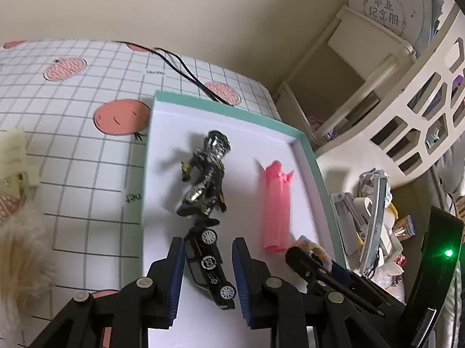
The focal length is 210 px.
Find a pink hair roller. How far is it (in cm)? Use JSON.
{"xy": [276, 233], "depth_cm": 19.4}
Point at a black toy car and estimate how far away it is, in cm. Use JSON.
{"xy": [204, 261], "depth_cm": 14.7}
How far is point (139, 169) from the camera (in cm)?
19.9
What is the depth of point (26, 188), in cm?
13.9
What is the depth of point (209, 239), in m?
0.152
